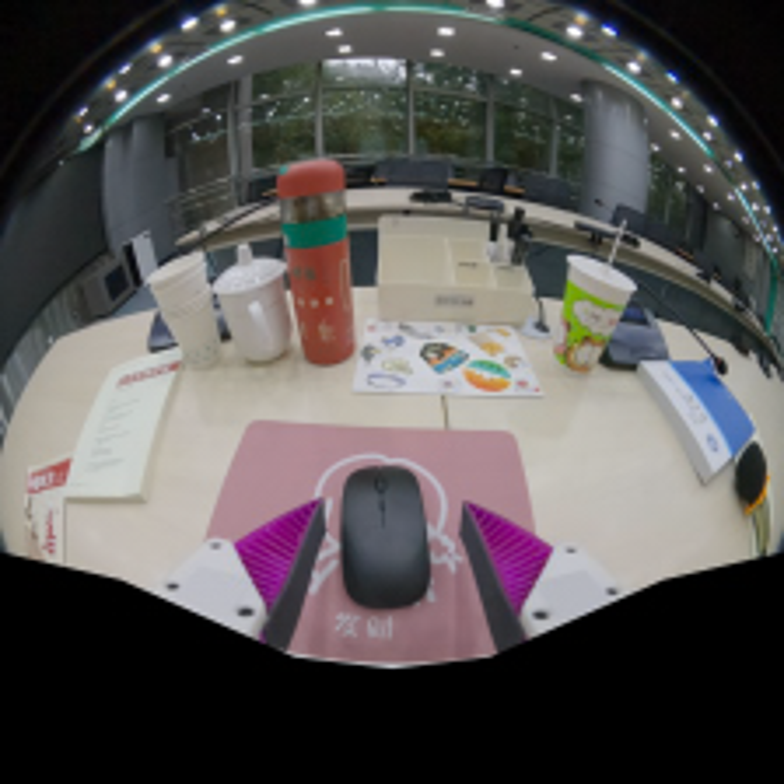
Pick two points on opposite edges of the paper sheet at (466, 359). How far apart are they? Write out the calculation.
Physical size ≈ 20.8 cm
Opposite edges: (359, 354), (527, 362)
Size in pixels = sqrt((527 - 359)^2 + (362 - 354)^2) = 168 px
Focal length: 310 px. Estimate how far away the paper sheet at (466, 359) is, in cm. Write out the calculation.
Depth = focal length * physical size / size in pixels = 310 * 20.8 / 168 = 38.4 cm
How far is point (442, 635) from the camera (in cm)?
14.9
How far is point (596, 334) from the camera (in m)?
0.29
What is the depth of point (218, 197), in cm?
346.1
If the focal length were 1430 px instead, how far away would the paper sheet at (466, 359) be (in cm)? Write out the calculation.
Depth = focal length * physical size / size in pixels = 1430 * 20.8 / 168 = 177.0 cm
